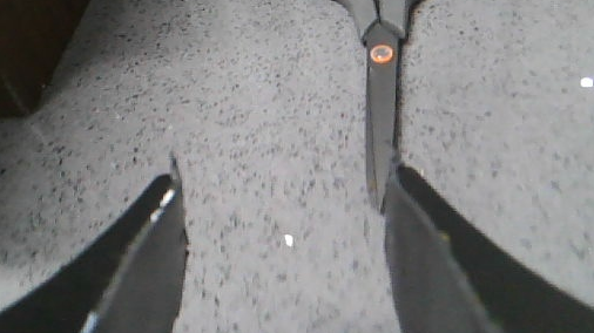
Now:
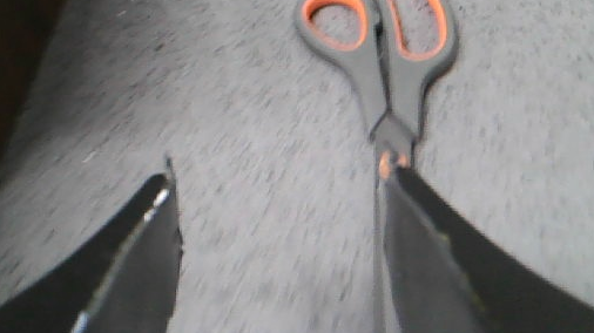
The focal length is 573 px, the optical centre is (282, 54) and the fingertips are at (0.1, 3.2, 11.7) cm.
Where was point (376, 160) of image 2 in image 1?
[369, 53]
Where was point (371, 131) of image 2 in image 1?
[363, 36]
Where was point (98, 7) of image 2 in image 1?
out of view
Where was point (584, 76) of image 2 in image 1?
out of view
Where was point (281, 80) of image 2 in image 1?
[287, 12]
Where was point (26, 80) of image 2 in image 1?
[71, 24]
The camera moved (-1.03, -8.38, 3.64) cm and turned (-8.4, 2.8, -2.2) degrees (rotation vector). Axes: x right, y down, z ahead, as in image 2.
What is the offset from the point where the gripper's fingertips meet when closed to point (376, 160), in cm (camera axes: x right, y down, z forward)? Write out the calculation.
In image 1: (369, 53)
Lens distortion: small
Without the rotation = (369, 53) rotated by (8.4, -2.8, 2.2) degrees = (343, -29)
Disparity in y = -29 - 160 = -189 px
Pixels from centre = -29 - 54 = -83 px
Depth = (focal length * move down - pixels from centre * move ahead) / disparity = (573 * (-8.38) - (-83) * 3.64) / (-189) = (-4801.74 - (-302.12)) / (-189) = -4499.62 / (-189) = 23.8 cm
Right of the camera = (x - centre x) * depth / focal length = (376 - 282) * 23.8 / 573 = 3.9 cm
Down from the camera = (y - centre y) * depth / focal length = (160 - 54) * 23.8 / 573 = 4.4 cm
From the fingertips = (right, down, depth) - fingertips = (3.9, 4.4, 23.8) - (0.1, 3.2, 11.7) = (3.8, 1.2, 12.1) cm
Between the fingers? no
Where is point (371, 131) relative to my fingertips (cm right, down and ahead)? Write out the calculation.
In image 1: (363, 36)
Lens distortion: small
Without the rotation = (363, 36) rotated by (8.4, -2.8, 2.2) degrees = (338, -46)
Disparity in y = -46 - 131 = -177 px
Pixels from centre = -46 - 54 = -100 px
Depth = (focal length * move down - pixels from centre * move ahead) / disparity = (573 * (-8.38) - (-100) * 3.64) / (-177) = (-4801.74 - (-364)) / (-177) = -4437.74 / (-177) = 25.1 cm
Right of the camera = (x - centre x) * depth / focal length = (371 - 282) * 25.1 / 573 = 3.9 cm
Down from the camera = (y - centre y) * depth / focal length = (131 - 54) * 25.1 / 573 = 3.4 cm
From the fingertips = (right, down, depth) - fingertips = (3.9, 3.4, 25.1) - (0.1, 3.2, 11.7) = (3.8, 0.2, 13.4) cm
Between the fingers? no
